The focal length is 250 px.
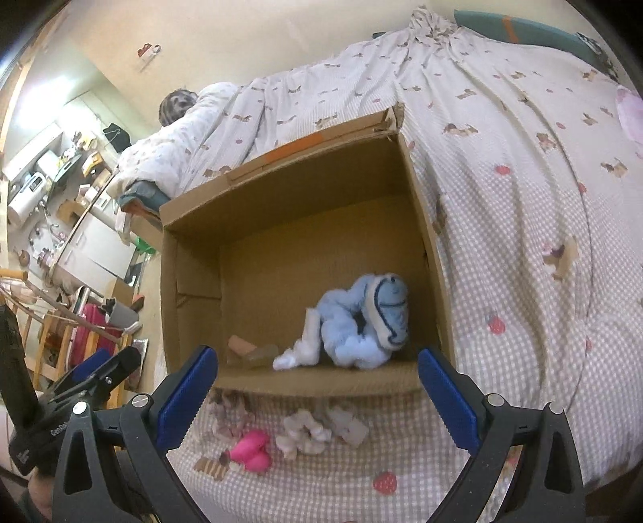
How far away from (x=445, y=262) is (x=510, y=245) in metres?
0.081

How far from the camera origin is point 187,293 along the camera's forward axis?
28.5cm

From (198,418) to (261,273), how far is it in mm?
227

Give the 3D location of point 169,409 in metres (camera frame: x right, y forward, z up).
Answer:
(-0.050, 0.063, -0.044)

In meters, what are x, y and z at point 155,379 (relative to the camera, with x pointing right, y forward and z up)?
(-0.311, 0.365, -0.190)

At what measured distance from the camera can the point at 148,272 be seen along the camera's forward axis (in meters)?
1.836

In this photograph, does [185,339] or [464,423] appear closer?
[464,423]

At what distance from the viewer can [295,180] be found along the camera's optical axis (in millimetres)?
218

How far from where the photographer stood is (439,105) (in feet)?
1.254

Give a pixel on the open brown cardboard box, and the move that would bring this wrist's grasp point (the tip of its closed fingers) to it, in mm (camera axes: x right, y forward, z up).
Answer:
(281,225), offset (-50, 183, 105)

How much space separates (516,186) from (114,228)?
3.181 meters

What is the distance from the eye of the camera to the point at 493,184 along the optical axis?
24.0cm

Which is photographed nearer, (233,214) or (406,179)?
(406,179)

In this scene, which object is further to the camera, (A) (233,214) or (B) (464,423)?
(A) (233,214)

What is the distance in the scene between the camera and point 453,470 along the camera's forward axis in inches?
5.39

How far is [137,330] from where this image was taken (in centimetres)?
147.4

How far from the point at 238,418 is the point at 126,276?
8.959ft

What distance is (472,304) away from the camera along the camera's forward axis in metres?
0.213
